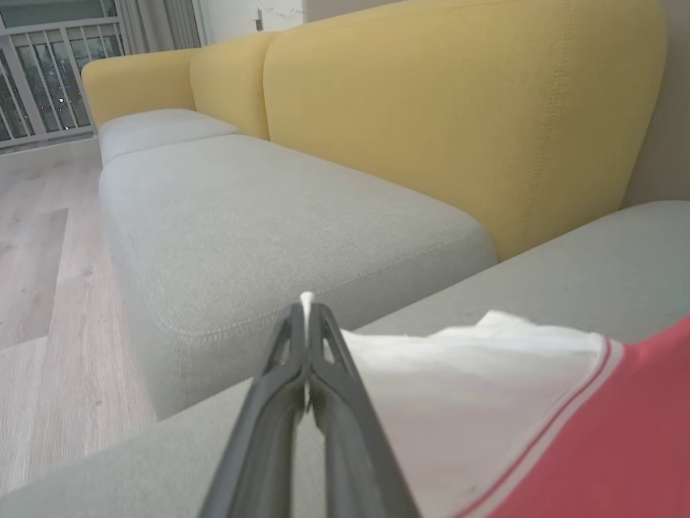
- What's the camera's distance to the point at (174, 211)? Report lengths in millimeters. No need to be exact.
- Approx. 664 millimeters
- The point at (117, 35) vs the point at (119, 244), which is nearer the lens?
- The point at (119, 244)
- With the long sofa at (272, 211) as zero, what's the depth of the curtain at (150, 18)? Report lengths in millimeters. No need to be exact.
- Approx. 2263 millimeters
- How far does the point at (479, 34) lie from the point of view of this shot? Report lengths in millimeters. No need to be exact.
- Approx. 639 millimeters
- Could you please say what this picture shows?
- A gripper holds a white and red cloth over a grey-seated sofa with a yellow back, in a room with a pale wood floor and a railing visible in the background.
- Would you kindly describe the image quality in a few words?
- Slightly soft and hazy
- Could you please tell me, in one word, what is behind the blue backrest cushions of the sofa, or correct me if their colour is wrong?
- Yellow
